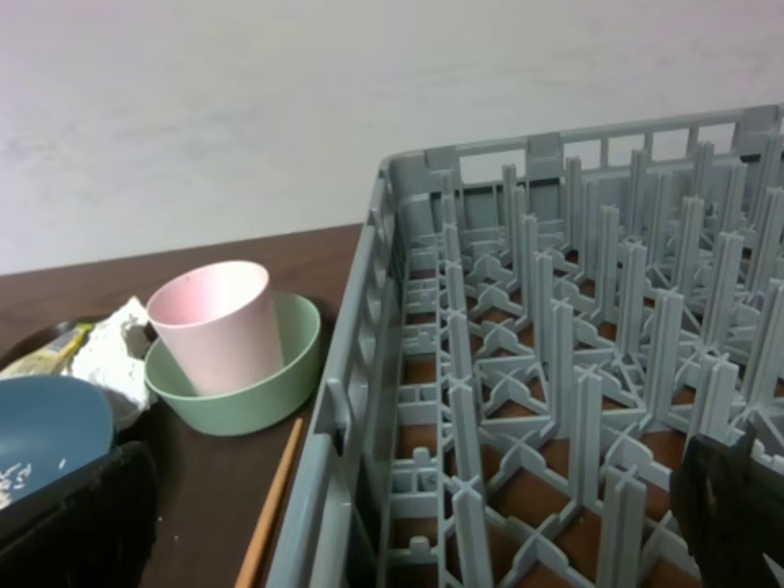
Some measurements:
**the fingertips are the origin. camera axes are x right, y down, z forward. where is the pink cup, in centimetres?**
[-11.5, -3.8, 25.7]

